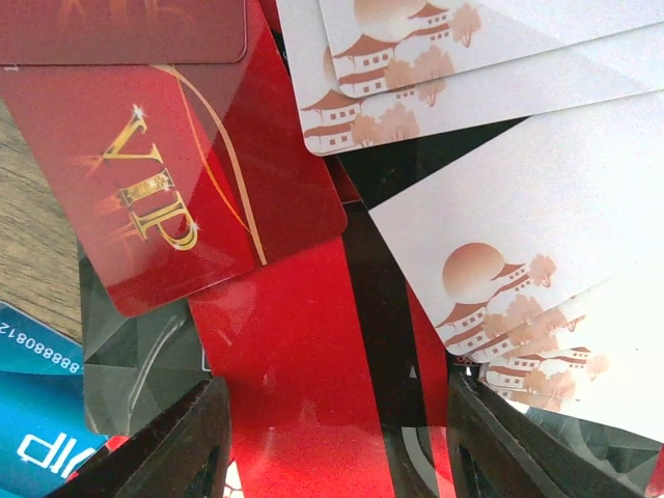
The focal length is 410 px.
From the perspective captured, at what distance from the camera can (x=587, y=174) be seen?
0.253 ft

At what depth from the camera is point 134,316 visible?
9.0cm

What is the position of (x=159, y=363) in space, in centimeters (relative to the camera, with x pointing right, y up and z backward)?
(-4.1, -2.6, -9.3)

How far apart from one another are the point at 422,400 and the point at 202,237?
60 mm

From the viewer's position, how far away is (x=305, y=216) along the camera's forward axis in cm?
8.2

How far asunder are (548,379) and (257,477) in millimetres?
73

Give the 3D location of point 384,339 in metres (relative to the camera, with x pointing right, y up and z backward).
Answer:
(0.010, -0.019, -0.088)

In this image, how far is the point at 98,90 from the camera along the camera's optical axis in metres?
0.077

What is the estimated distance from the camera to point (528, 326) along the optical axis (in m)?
0.084

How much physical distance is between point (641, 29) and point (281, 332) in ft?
0.292

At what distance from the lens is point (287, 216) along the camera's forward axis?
0.268 feet

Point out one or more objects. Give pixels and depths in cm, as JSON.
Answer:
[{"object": "red VIP card", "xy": [176, 187], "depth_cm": 8.1}, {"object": "plain red card", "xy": [295, 384], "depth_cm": 9.3}]

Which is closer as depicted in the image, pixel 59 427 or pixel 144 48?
pixel 144 48

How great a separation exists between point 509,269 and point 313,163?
44mm

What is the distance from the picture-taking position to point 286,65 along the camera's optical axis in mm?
75

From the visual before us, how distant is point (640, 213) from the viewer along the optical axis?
0.079 metres
